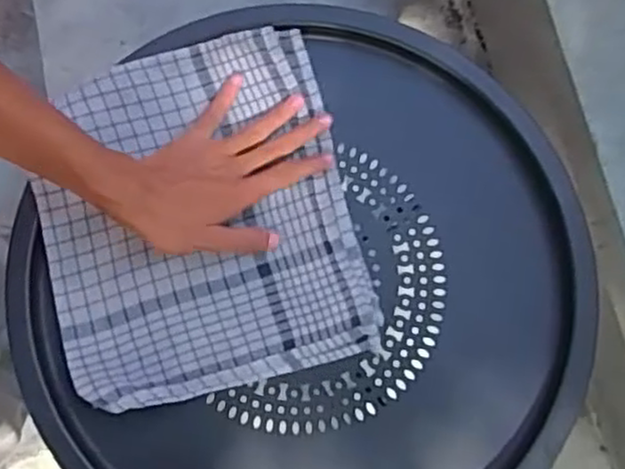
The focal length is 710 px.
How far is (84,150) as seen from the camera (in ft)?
1.58

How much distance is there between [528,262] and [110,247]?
34.2 centimetres

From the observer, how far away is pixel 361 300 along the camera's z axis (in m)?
0.57

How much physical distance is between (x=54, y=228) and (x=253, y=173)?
0.16m

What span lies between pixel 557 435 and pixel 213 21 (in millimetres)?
420

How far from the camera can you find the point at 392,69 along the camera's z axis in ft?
1.99

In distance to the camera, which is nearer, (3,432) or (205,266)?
(205,266)

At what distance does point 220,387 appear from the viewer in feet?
1.82

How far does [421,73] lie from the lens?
1.990ft

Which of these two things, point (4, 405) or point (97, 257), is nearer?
point (97, 257)

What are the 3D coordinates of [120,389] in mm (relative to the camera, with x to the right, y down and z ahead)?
(-144, 116, 526)

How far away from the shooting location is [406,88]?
609 millimetres

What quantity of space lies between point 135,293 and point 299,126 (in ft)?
0.62

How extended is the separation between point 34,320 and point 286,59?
0.30m

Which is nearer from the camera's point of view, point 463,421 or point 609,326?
point 463,421

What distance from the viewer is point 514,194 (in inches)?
24.38

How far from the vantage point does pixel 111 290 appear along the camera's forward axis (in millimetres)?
556

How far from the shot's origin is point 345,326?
569mm

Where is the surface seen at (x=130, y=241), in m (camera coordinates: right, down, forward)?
(-0.147, 0.006, 0.561)

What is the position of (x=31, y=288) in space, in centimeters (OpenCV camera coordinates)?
(-22.2, 4.3, 54.3)

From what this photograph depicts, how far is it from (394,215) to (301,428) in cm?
18.5
